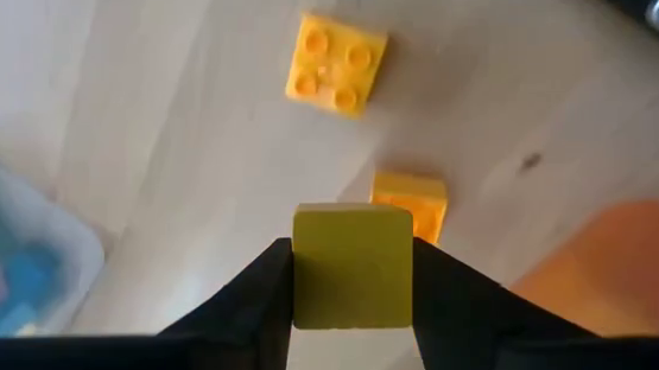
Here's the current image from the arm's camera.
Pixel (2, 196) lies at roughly 23.7 cm from the camera.
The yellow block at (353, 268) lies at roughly 8.9 cm from the camera.
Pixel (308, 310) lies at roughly 8.9 cm from the camera.
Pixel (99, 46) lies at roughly 18.0 cm from the camera.
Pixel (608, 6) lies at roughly 13.9 cm from the camera.
